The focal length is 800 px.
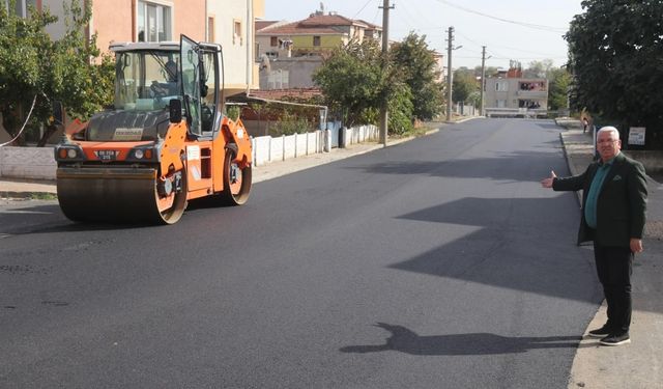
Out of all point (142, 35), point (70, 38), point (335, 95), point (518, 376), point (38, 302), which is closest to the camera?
point (518, 376)

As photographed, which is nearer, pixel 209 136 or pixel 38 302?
pixel 38 302

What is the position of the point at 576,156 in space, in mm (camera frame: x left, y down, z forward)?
(-9913, -1551, 32250)

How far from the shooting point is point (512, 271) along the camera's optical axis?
10.0 m

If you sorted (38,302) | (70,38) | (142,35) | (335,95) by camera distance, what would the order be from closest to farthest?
(38,302) < (70,38) < (142,35) < (335,95)

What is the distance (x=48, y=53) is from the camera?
17.9 m

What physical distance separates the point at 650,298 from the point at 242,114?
1243 inches

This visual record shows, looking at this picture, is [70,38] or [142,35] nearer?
[70,38]

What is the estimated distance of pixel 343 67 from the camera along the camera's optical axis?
1438 inches

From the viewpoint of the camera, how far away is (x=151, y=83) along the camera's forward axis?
14.3 metres

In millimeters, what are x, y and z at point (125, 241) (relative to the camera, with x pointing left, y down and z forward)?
(2908, 659, 11273)

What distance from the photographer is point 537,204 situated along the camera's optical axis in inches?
673

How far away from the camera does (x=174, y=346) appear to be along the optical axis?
21.3 feet

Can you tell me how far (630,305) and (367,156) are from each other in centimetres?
2523

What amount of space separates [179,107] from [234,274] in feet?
13.9

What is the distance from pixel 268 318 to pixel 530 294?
311 cm

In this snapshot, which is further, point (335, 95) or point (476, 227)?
point (335, 95)

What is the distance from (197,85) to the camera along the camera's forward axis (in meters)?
14.0

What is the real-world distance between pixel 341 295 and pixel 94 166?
5591 mm

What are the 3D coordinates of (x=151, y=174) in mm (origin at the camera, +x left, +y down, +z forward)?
(2699, -296, 11969)

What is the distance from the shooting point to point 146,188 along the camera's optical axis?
39.4 feet

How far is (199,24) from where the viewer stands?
2819 cm

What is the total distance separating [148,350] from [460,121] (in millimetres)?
74985
